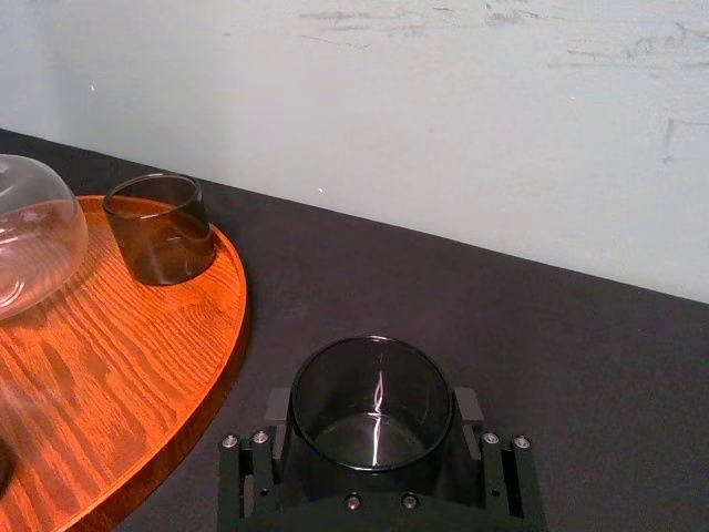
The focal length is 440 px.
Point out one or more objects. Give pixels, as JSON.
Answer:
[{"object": "glass", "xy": [370, 405]}]

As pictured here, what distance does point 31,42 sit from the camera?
19.40 inches

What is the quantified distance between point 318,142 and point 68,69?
0.329 m

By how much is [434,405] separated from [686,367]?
0.178 m

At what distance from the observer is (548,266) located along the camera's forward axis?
13.40 inches

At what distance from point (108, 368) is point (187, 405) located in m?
0.063

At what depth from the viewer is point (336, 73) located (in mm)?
345

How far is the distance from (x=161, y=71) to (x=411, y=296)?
1.104ft

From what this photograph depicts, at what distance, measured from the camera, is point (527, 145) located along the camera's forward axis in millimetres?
308

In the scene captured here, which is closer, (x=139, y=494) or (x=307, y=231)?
(x=139, y=494)

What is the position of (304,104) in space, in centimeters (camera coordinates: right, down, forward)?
(-4.5, -14.4, 37.3)

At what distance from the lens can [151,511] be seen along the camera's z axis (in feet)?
0.643

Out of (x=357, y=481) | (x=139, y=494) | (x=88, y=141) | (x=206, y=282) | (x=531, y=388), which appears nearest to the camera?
(x=357, y=481)

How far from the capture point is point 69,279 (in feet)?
1.074

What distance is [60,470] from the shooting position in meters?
0.209

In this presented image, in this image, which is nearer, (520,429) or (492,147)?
(520,429)

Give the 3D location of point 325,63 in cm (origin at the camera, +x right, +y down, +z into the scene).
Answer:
(-2.5, -16.6, 34.5)

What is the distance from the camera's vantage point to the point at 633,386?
0.249m
